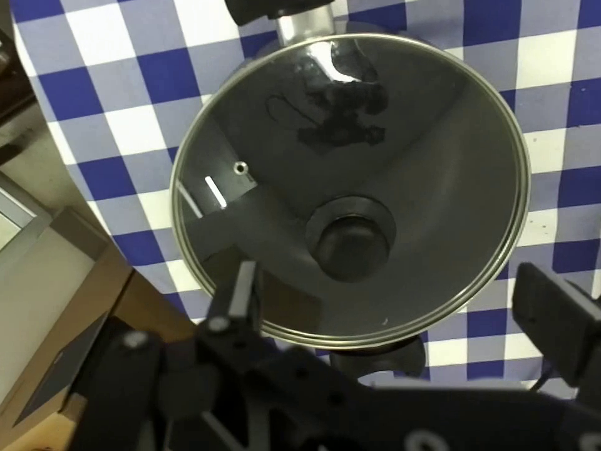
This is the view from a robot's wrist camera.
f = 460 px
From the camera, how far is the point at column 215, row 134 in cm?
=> About 33 cm
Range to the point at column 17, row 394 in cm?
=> About 85 cm
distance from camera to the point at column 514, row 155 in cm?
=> About 31 cm
